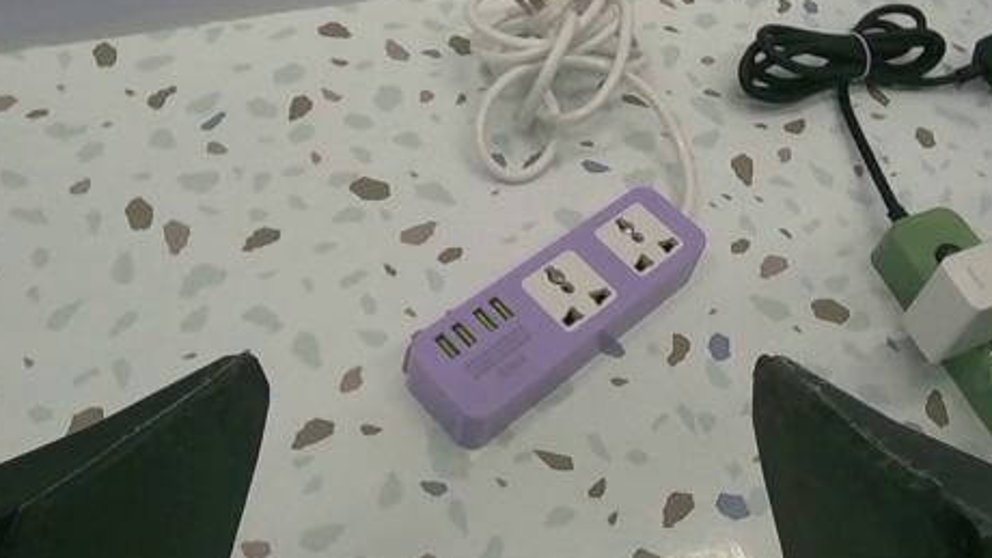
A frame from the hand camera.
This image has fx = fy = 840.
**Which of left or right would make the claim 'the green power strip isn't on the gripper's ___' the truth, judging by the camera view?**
left

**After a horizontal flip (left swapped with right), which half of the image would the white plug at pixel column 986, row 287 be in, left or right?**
left

